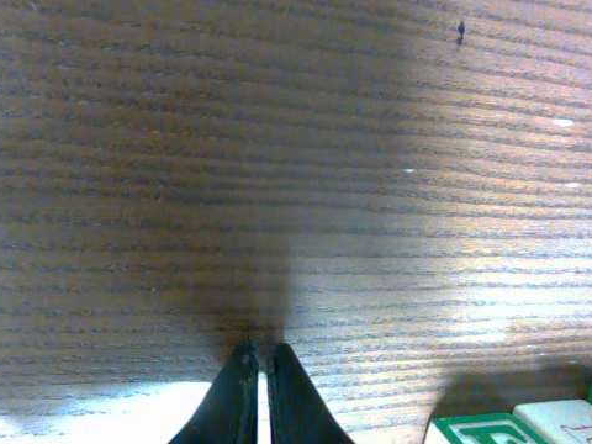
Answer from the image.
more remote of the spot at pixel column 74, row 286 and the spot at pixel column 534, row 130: the spot at pixel column 534, row 130
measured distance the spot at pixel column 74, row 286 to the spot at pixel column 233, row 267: 3.3 cm
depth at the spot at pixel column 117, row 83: 7.2 cm
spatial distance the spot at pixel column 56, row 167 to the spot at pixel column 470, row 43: 9.1 cm
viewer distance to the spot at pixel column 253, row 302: 9.2 cm
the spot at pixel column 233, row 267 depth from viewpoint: 8.8 cm
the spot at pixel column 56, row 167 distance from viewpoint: 7.2 cm
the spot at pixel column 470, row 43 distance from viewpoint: 9.2 cm
